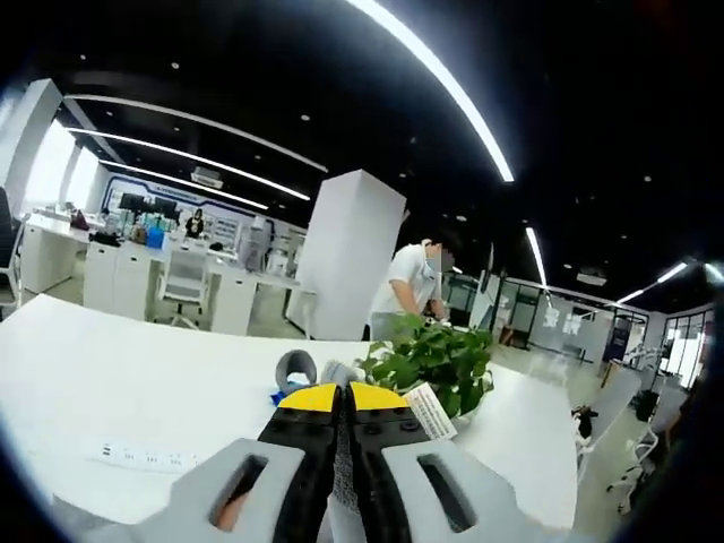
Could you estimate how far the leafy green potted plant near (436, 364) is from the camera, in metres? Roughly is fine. About 0.52 m from the camera.
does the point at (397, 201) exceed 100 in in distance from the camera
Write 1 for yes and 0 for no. 1
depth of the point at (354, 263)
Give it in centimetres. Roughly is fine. Its depth is about 336 cm.
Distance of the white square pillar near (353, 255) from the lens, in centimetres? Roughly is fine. It's roughly 334 cm from the lens.
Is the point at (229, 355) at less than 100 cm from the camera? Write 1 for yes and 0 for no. 1
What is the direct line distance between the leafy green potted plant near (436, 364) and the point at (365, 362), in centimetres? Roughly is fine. Approximately 20 cm.
